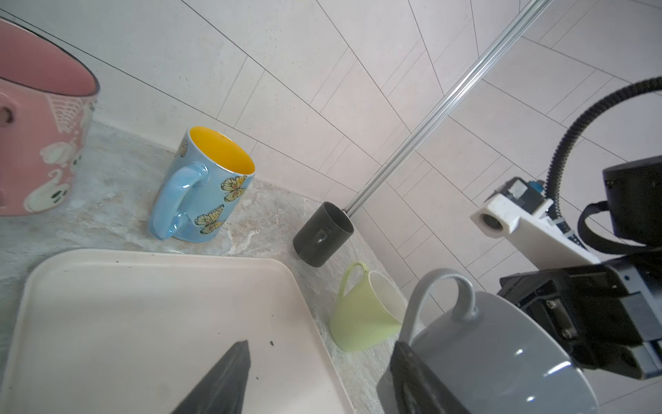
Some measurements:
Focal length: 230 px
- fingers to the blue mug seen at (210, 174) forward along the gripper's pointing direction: 18.0 centimetres
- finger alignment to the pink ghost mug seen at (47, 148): 20.5 centimetres left, 5.5 centimetres up
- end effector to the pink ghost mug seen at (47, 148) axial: 12.1 centimetres
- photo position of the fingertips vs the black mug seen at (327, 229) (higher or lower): lower
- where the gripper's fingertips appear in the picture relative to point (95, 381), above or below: above
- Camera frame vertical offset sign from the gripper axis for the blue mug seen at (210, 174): up
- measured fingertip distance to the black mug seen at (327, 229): 32.1 centimetres
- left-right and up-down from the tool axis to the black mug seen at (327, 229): 1.8 centimetres right, 11.1 centimetres down
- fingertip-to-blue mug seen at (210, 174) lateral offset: 11.3 centimetres left
